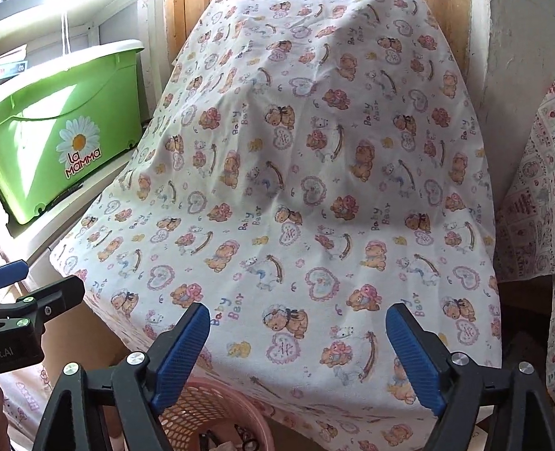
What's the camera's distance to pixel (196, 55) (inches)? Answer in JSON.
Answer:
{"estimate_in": 16.0}
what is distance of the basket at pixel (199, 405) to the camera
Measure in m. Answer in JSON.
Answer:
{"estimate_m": 0.389}
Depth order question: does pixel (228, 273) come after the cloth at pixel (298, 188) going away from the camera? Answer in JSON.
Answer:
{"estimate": false}
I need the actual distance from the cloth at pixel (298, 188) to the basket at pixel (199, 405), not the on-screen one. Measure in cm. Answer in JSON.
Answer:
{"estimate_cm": 43.7}
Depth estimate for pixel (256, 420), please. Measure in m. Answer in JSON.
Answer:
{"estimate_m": 0.301}
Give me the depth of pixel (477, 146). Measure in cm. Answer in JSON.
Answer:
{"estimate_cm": 27.5}
